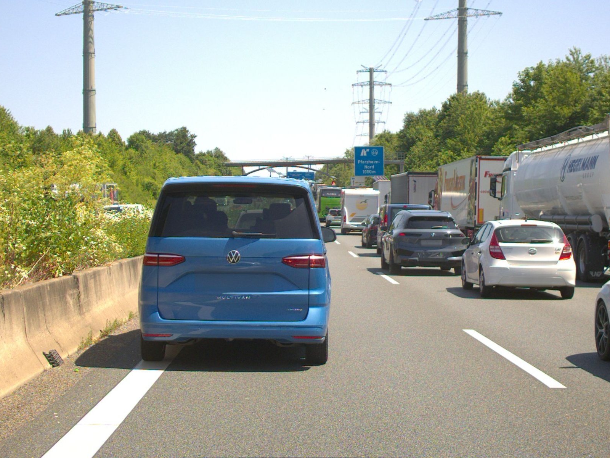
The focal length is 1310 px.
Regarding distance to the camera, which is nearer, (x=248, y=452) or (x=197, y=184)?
(x=248, y=452)

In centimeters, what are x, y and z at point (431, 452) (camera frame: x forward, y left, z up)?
(842, -81, -142)

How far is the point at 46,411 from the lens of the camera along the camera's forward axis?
32.6 ft

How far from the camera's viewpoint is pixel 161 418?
9513 millimetres

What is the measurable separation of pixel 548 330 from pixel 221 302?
21.9 feet

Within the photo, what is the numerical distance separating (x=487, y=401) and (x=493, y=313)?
9.92m

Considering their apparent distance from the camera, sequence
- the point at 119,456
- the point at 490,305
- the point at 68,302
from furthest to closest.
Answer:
1. the point at 490,305
2. the point at 68,302
3. the point at 119,456

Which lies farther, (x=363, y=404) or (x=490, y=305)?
(x=490, y=305)

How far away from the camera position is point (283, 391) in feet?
36.9

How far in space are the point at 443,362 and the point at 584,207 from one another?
20968mm

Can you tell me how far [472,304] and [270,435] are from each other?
13.9 metres

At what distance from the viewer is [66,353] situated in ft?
42.0

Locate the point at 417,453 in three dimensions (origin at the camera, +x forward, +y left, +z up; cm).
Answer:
(847, -73, -144)

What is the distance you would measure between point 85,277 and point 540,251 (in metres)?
11.5

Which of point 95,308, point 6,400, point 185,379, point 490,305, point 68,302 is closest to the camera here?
point 6,400

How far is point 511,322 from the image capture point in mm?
19023

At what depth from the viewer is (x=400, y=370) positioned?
12.9 m

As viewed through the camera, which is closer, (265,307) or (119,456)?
(119,456)

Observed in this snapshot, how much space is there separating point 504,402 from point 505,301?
42.3 ft

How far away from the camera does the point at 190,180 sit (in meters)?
12.8

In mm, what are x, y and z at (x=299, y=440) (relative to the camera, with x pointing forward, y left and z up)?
(8799, 40, -1411)

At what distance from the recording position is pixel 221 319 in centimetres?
1236

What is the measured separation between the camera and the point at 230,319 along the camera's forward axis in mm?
12341
